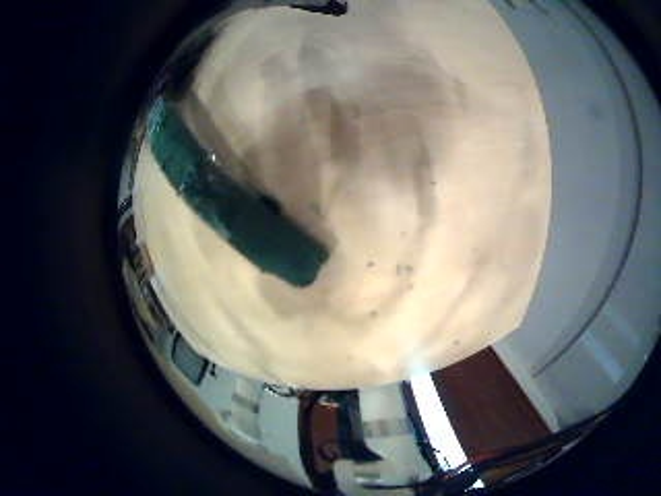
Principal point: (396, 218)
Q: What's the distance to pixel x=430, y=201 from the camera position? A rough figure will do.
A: 12 cm.
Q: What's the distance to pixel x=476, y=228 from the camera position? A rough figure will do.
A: 13 cm.
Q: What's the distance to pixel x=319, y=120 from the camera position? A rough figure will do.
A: 9 cm.
